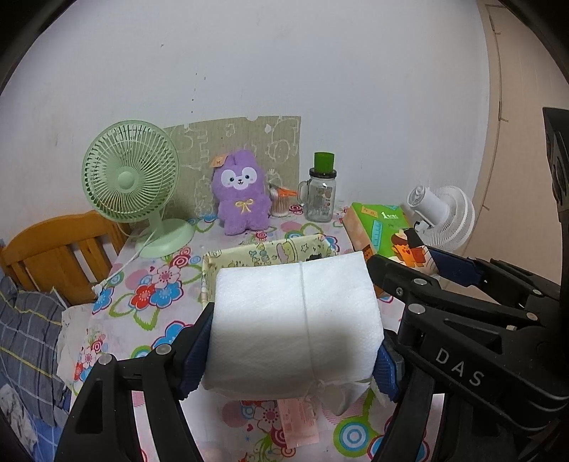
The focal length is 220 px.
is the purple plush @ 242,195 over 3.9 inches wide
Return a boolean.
True
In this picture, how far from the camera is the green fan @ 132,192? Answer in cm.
32.4
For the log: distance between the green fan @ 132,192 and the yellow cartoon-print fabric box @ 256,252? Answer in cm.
26.8
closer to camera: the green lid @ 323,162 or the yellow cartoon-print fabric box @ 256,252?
yellow cartoon-print fabric box
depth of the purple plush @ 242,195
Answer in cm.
50.9
